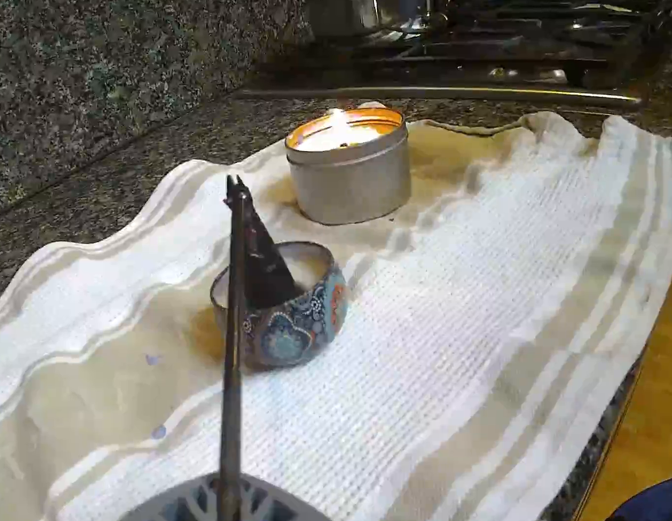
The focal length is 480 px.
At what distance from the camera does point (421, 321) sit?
234mm

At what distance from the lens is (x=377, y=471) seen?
0.17 m

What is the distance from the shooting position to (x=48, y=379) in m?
0.23

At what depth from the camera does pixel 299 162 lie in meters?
0.32

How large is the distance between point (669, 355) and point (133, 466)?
1558mm

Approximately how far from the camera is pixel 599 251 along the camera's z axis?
26.1cm

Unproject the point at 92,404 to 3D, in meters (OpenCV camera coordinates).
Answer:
(-0.118, 0.069, 0.212)

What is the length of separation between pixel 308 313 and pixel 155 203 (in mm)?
247

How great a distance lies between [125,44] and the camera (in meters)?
0.62

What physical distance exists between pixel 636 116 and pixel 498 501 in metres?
0.39

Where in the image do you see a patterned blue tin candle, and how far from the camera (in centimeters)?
(279, 312), 19.9 centimeters

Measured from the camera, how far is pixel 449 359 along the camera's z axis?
0.21 meters

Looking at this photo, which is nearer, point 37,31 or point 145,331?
point 145,331

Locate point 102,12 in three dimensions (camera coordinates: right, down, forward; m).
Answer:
(-0.286, -0.328, 0.583)

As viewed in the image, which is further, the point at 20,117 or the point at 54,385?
the point at 20,117

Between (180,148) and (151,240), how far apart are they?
257 mm

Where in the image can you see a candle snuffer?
(230, 402)

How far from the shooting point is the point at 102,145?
0.62 metres

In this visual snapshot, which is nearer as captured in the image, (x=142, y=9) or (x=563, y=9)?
(x=142, y=9)
